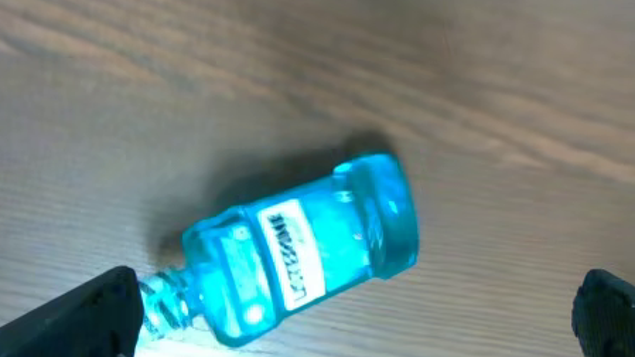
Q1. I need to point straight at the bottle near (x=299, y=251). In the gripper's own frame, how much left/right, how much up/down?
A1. Left by 3.1 centimeters; down by 10.2 centimeters

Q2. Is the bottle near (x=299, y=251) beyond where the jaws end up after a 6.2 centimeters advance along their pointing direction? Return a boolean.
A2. True

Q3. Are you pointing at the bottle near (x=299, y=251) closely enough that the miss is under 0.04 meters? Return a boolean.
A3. False

